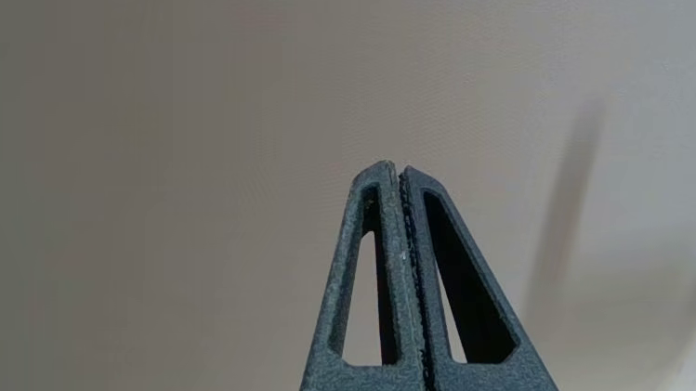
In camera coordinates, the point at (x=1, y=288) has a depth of 56cm.
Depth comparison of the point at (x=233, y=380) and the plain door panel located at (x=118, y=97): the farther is the point at (x=233, y=380).
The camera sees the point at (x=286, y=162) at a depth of 49cm.
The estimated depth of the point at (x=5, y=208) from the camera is 50cm.
